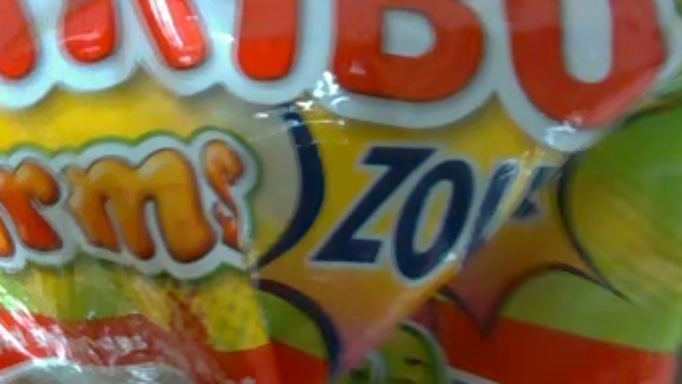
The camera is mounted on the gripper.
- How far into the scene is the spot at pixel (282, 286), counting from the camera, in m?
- 0.084 metres
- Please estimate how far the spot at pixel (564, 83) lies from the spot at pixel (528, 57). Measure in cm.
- 0.6 centimetres
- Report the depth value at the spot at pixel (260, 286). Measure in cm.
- 8.3 centimetres
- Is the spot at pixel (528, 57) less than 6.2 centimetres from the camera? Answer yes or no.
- no
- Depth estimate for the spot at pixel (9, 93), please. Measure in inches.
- 3.1 inches
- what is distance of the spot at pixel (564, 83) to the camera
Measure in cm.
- 8.9 centimetres
